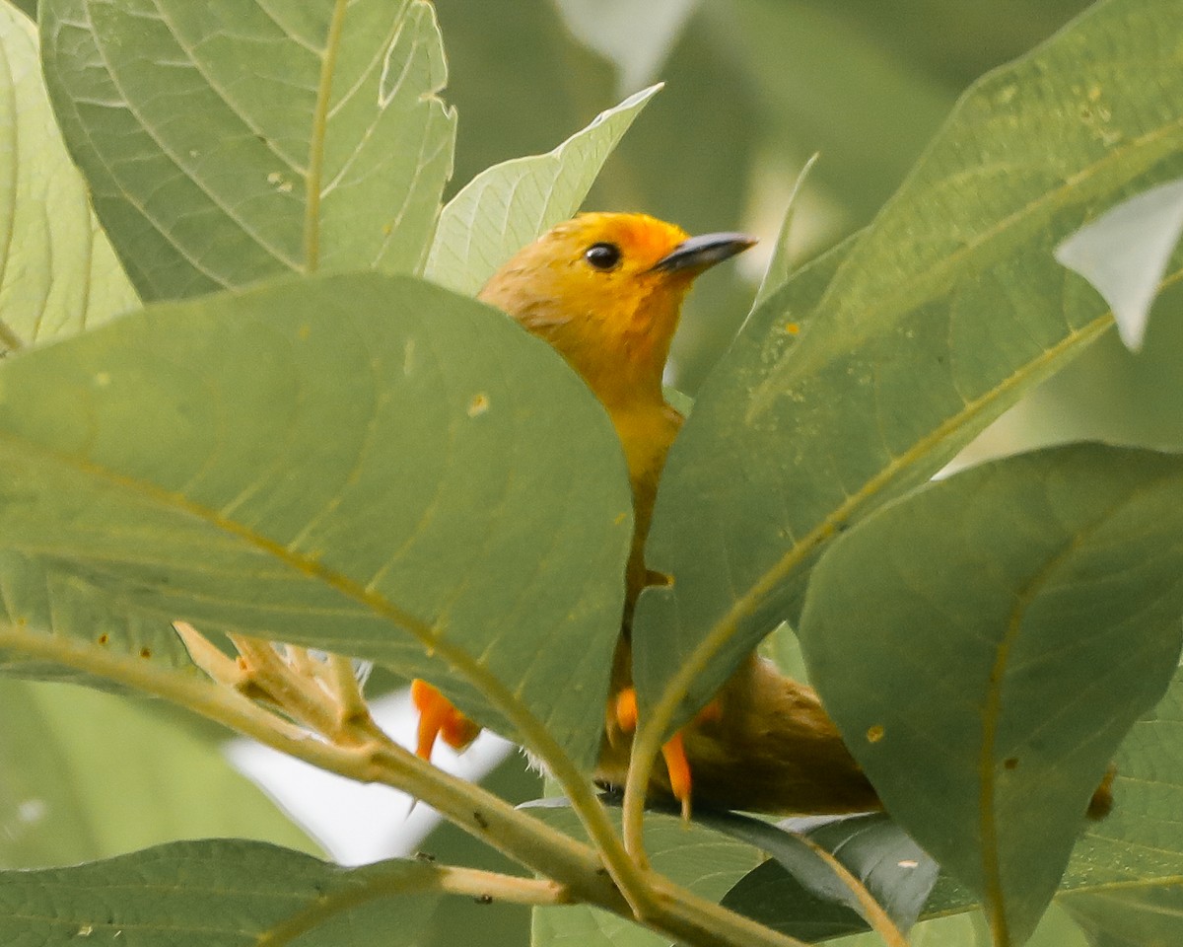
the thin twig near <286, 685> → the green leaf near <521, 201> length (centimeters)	7.8
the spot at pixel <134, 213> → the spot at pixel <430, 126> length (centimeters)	3.5
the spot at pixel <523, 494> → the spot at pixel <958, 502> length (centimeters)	4.3
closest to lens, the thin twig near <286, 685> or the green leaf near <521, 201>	thin twig
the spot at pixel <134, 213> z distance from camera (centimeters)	27.5
